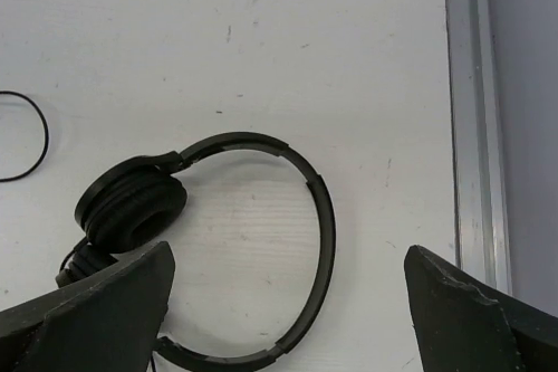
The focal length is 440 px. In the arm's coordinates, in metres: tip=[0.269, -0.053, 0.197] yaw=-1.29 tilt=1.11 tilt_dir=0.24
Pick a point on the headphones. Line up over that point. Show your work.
Headphones: at (136, 199)
Going straight down, the gripper lands at: (275, 282)
Gap right in the picture ~ -0.090 m
Gap up in the picture ~ 0.047 m
Picture right, in the arm's axes = (cos(yaw), sin(yaw)) = (cos(-1.29), sin(-1.29)) = (0.277, -0.961)
Picture up, in the arm's axes = (-sin(yaw), cos(yaw)) = (0.961, 0.277)
Move = gap right * picture right + gap up * picture up = -0.090 * (0.277, -0.961) + 0.047 * (0.961, 0.277) = (0.020, 0.100) m
Target = tip + move = (0.269, -0.053) + (0.020, 0.100) = (0.289, 0.047) m
Distance to move = sqrt(0.020**2 + 0.100**2) = 0.102 m
Lined up to begin with (within 0.02 m)? 0.102 >= 0.02, so no
